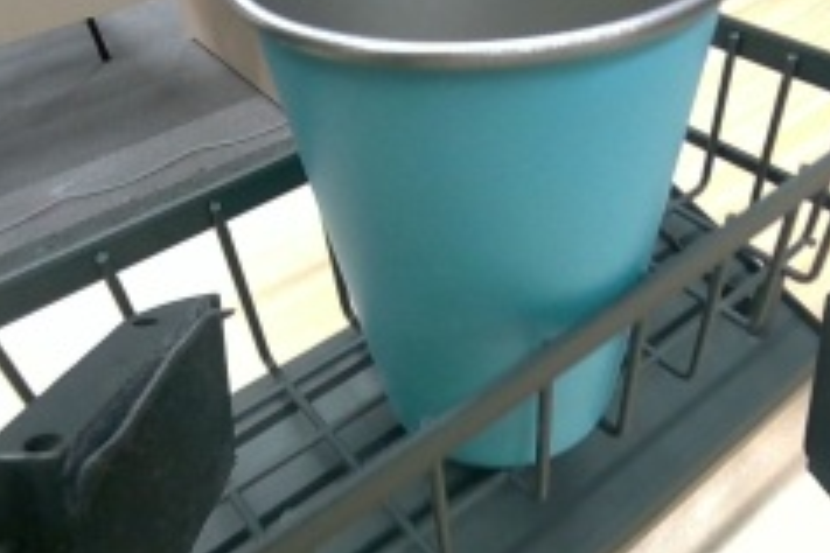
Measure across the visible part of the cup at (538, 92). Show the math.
Physical span ~ 6.7 cm
Endpoints: (314, 182), (711, 24)
Span in the image = sqrt((711 - 314)**2 + (182 - 24)**2) = 427 px
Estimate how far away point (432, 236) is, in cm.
12.3
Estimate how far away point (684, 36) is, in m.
0.11
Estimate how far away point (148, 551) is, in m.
0.08
